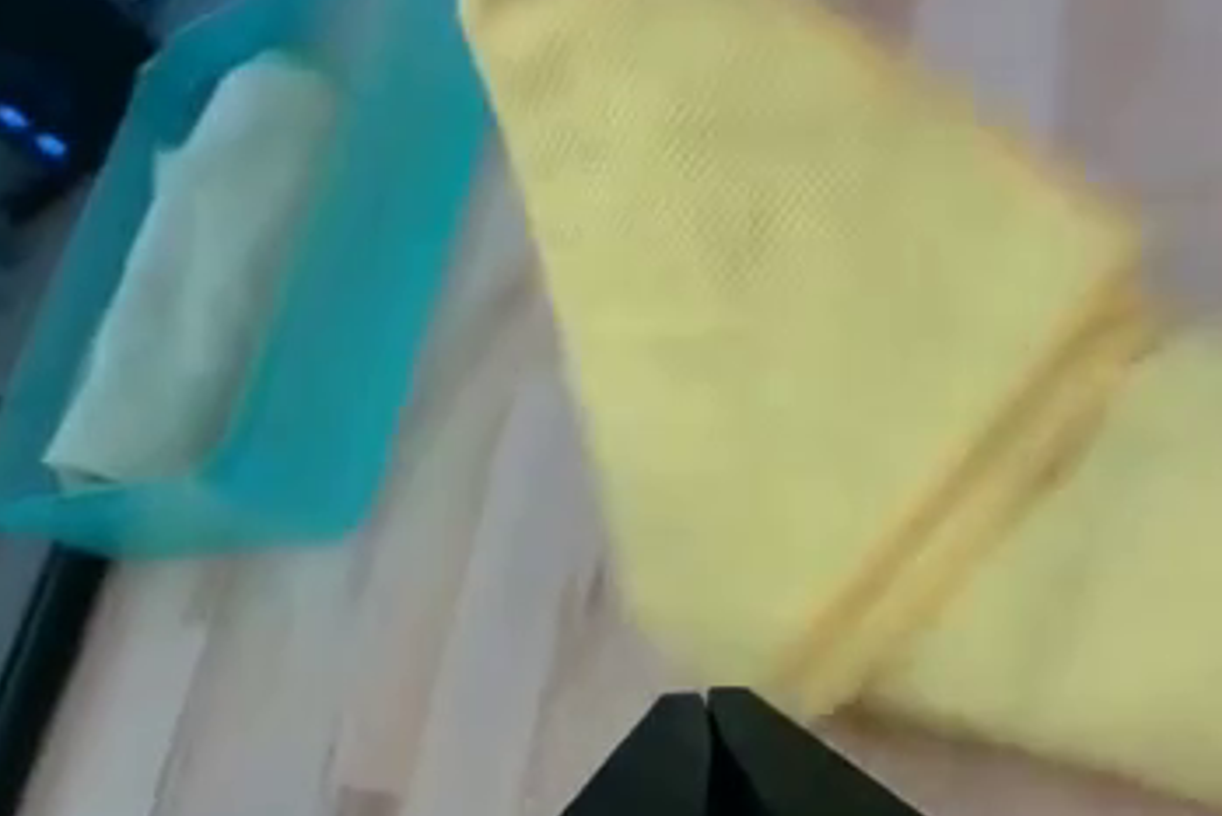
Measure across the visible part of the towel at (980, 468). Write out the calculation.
Actual span ≈ 10.9 cm
Endpoints: (832, 708), (1130, 226)
Span in the image = √((1130 − 832)² + (708 − 226)²) = 567 px
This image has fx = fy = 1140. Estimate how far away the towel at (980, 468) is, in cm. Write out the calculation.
Depth = focal length × actual span ÷ span in the image = 1140 × 10.9 ÷ 567 = 21.9 cm
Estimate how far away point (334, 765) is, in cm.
35.6
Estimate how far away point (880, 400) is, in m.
0.215
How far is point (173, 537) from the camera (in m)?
0.430
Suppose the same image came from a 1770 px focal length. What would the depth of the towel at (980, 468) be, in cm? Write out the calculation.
Depth = focal length × actual span ÷ span in the image = 1770 × 10.9 ÷ 567 = 34.0 cm
